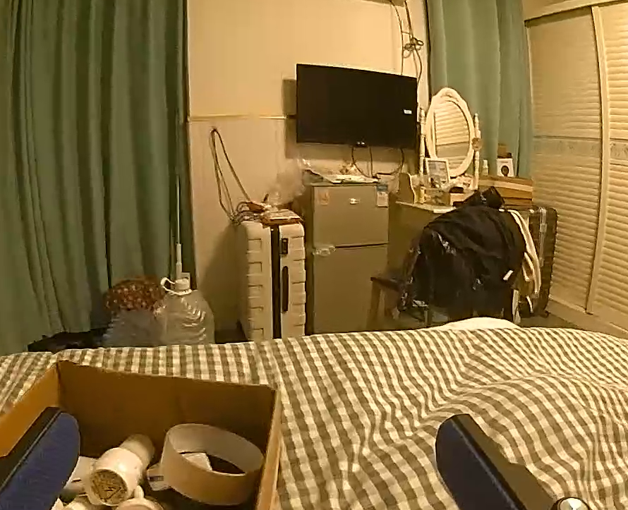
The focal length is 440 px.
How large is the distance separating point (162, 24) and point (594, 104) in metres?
2.472

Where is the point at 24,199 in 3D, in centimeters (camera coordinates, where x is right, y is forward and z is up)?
(-143.1, 181.9, 30.8)

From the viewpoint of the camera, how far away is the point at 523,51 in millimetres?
2506

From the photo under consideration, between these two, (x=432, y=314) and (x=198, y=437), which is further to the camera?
(x=432, y=314)

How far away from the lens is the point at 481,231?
1.361 m

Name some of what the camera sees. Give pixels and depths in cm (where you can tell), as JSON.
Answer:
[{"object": "tape ring", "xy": [214, 466]}, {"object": "box", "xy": [147, 386], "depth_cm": 34.2}, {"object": "white bottle", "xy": [119, 471], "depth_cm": 26.8}]

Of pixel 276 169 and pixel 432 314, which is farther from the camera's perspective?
pixel 276 169

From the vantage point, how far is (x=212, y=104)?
2105 millimetres

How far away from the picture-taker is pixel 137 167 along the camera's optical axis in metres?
2.130

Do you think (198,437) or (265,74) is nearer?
(198,437)

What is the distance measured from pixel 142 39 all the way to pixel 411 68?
151.4cm

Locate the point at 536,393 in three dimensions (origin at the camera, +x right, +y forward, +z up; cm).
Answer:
(23.0, 38.5, -13.4)

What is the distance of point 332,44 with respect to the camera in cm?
221.7

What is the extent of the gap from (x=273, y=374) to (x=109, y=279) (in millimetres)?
1975

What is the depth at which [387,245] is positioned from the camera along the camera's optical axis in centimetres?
211.0

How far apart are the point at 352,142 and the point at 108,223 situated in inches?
54.15

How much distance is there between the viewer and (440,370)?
553 mm

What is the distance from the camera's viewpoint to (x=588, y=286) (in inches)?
89.26
